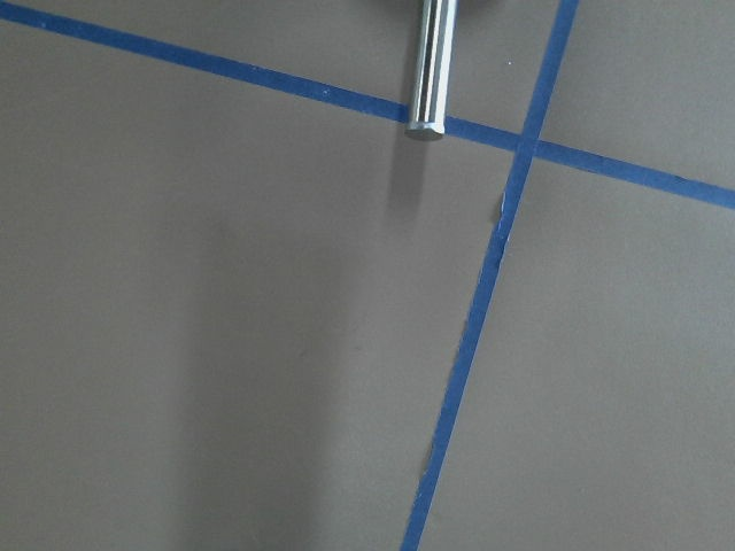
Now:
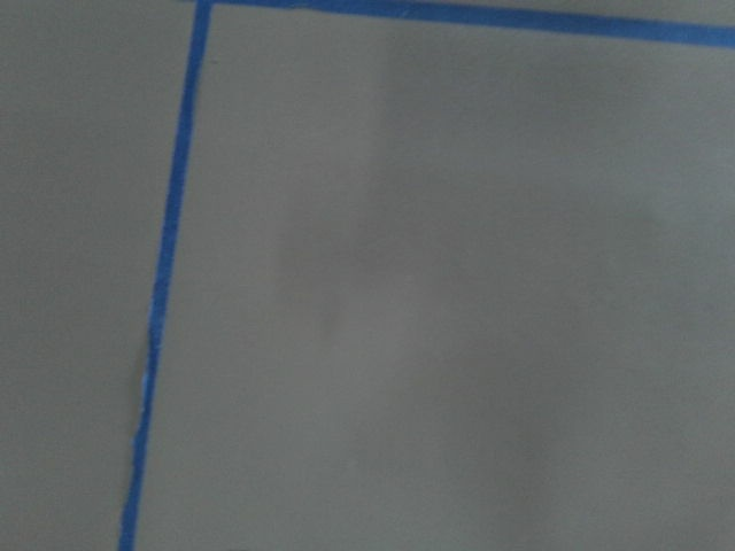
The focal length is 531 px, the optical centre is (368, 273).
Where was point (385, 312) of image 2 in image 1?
[8, 290]
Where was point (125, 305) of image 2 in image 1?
out of view
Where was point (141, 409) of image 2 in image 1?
out of view
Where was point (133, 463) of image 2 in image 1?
out of view
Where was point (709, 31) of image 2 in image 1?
[282, 80]
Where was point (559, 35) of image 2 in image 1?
[164, 65]
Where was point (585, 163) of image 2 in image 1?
[176, 180]
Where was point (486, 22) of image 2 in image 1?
[104, 44]
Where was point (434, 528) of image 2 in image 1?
[41, 471]
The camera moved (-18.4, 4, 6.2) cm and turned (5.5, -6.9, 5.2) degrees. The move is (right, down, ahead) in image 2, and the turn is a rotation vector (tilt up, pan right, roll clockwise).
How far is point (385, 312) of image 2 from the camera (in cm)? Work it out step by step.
In image 1: (8, 290)
Lens distortion: small
Without the rotation = (8, 290) rotated by (-5.5, 6.9, -5.2) degrees = (97, 366)
Disparity in x = 97 − 385 = -288 px
Pixels from centre = 97 − 368 = -271 px
Depth = (focal length × move right − pixels from centre × move ahead) ÷ disparity = (531 × (-18.4) − (-271) × 6.2) ÷ (-288) = (-9770.4 − (-1680.2)) ÷ (-288) = -8090.2 ÷ (-288) = 28.1 cm
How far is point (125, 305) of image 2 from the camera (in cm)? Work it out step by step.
In image 1: out of view, so can't triangulate
Depth ≈ 30.5 cm
